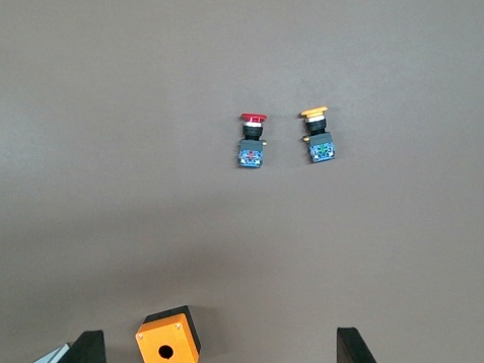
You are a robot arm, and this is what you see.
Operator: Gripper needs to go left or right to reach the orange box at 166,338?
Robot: left
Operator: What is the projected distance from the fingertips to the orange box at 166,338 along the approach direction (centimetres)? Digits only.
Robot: 38.9
